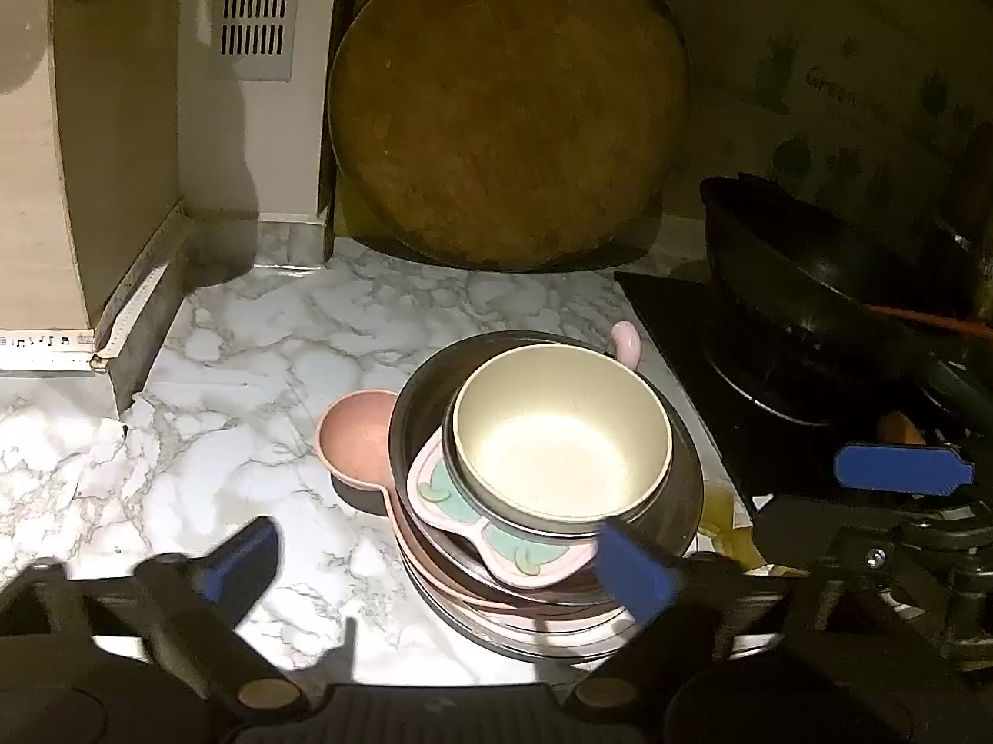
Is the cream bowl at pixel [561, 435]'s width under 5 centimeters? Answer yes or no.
no
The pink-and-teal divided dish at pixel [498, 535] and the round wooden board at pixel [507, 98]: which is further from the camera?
the round wooden board
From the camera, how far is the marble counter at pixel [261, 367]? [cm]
47.7 centimeters
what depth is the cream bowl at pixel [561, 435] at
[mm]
326 millimeters
